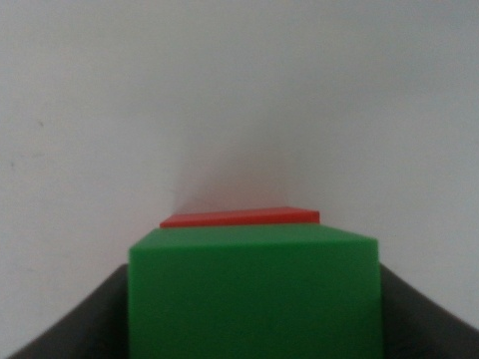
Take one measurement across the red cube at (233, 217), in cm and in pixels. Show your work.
Actual size ≈ 6.3 cm
Edge pixels: (165, 220), (319, 214)
Apparent size = sqrt((319 - 165)^2 + (220 - 214)^2) = 154 px
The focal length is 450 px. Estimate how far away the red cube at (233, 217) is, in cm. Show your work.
Depth = focal length * actual size / apparent size = 450 * 6.3 / 154 = 18.4 cm
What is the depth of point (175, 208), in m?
0.188
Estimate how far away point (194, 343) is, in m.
0.093
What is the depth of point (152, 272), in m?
0.094
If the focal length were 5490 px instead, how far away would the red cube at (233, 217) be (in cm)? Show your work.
Depth = focal length * actual size / apparent size = 5490 * 6.3 / 154 = 224.6 cm
